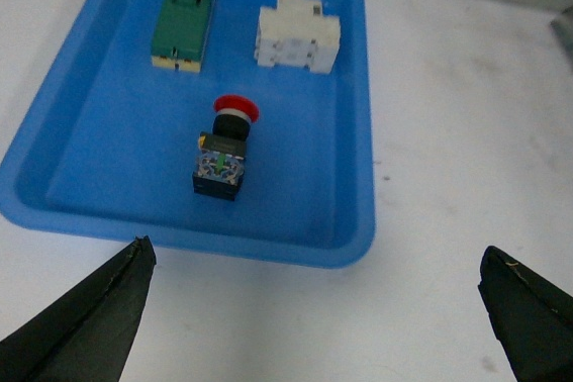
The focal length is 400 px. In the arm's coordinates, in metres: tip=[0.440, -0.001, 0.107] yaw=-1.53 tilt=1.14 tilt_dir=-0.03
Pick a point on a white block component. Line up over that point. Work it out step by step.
White block component: pixel (297, 34)
Going straight down, the gripper lands at: (238, 361)
Gap right in the picture: about 0.034 m
Gap up in the picture: about 0.262 m
Picture right, in the arm's axes = (cos(yaw), sin(yaw)) = (cos(-1.53), sin(-1.53)) = (0.041, -0.999)
Picture up, in the arm's axes = (-sin(yaw), cos(yaw)) = (0.999, 0.041)
Move = gap right * picture right + gap up * picture up = 0.034 * (0.041, -0.999) + 0.262 * (0.999, 0.041) = (0.263, -0.023) m
Goal = tip + move = (0.440, -0.001) + (0.263, -0.023) = (0.703, -0.024) m
Distance to move = sqrt(0.263^2 + (-0.023)^2) = 0.264 m
Lined up before the move (within 0.02 m)? 0.264 >= 0.02, so no
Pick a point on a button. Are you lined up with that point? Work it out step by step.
Button: pixel (222, 151)
Going straight down, the gripper lands at: (238, 361)
Gap right in the picture: about -0.023 m
Gap up in the picture: about 0.134 m
Picture right, in the arm's axes = (cos(yaw), sin(yaw)) = (cos(-1.53), sin(-1.53)) = (0.041, -0.999)
Picture up, in the arm's axes = (-sin(yaw), cos(yaw)) = (0.999, 0.041)
Move = gap right * picture right + gap up * picture up = -0.023 * (0.041, -0.999) + 0.134 * (0.999, 0.041) = (0.133, 0.028) m
Goal = tip + move = (0.440, -0.001) + (0.133, 0.028) = (0.573, 0.027) m
Distance to move = sqrt(0.133^2 + 0.028^2) = 0.136 m
Lined up (within 0.02 m)? 0.136 >= 0.02, so no
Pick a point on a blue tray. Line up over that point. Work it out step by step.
Blue tray: pixel (74, 111)
Going straight down, the gripper lands at: (238, 361)
Gap right in the picture: about -0.144 m
Gap up in the picture: about 0.174 m
Picture right, in the arm's axes = (cos(yaw), sin(yaw)) = (cos(-1.53), sin(-1.53)) = (0.041, -0.999)
Picture up, in the arm's axes = (-sin(yaw), cos(yaw)) = (0.999, 0.041)
Move = gap right * picture right + gap up * picture up = -0.144 * (0.041, -0.999) + 0.174 * (0.999, 0.041) = (0.168, 0.151) m
Goal = tip + move = (0.440, -0.001) + (0.168, 0.151) = (0.608, 0.150) m
Distance to move = sqrt(0.168^2 + 0.151^2) = 0.226 m
Lined up before the move (within 0.02 m)? 0.226 >= 0.02, so no
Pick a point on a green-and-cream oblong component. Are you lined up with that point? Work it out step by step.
Green-and-cream oblong component: pixel (185, 15)
Going straight down, the gripper lands at: (238, 361)
Gap right in the picture: about -0.070 m
Gap up in the picture: about 0.279 m
Picture right, in the arm's axes = (cos(yaw), sin(yaw)) = (cos(-1.53), sin(-1.53)) = (0.041, -0.999)
Picture up, in the arm's axes = (-sin(yaw), cos(yaw)) = (0.999, 0.041)
Move = gap right * picture right + gap up * picture up = -0.070 * (0.041, -0.999) + 0.279 * (0.999, 0.041) = (0.276, 0.081) m
Goal = tip + move = (0.440, -0.001) + (0.276, 0.081) = (0.716, 0.080) m
Distance to move = sqrt(0.276^2 + 0.081^2) = 0.288 m
Lined up (within 0.02 m)? 0.288 >= 0.02, so no
